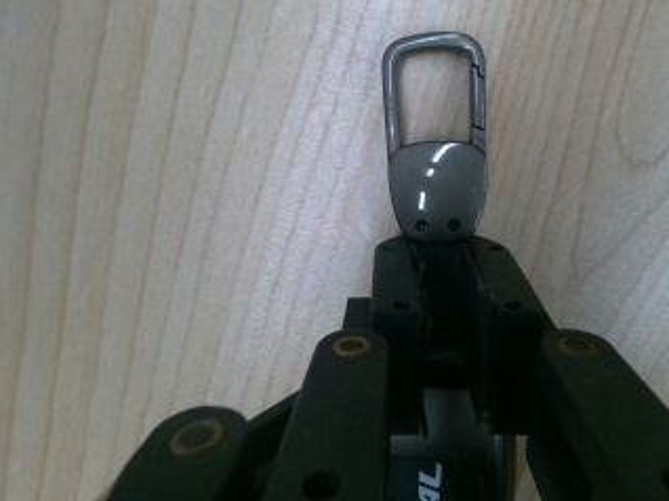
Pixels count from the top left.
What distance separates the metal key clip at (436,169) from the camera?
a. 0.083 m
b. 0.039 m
a
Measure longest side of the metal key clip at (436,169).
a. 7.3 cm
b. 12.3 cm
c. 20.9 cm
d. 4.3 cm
d
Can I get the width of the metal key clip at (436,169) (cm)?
2.0 cm
